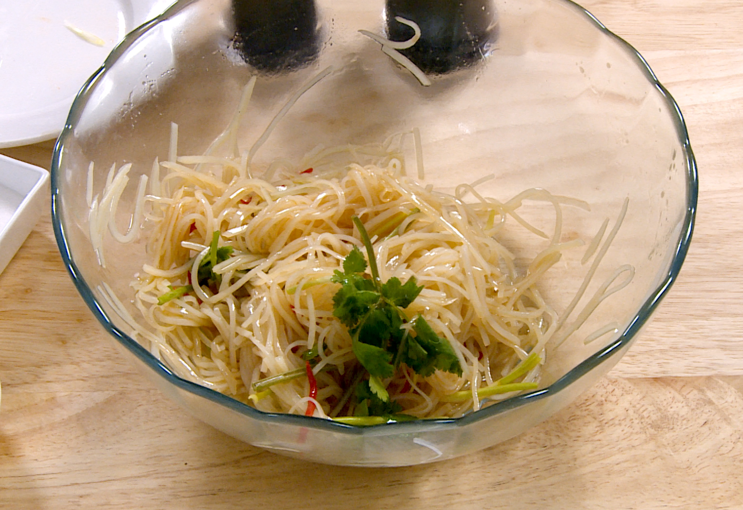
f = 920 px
Prompt: how big is the green herb stem at pixel 488,391 lengthwise
Response: Approximately 36mm.

Prompt: Would you mind estimating how wide the green herb stem at pixel 488,391 is?
Response: Approximately 4mm.

Prompt: Is the cilantro sprig at pixel 386,326 nearer to the camera than the pile of noodles at pixel 305,257, or the other way round?
Response: The cilantro sprig.

Prompt: Give me a length estimate for the pile of noodles at pixel 305,257.
Response: Approximately 210mm.

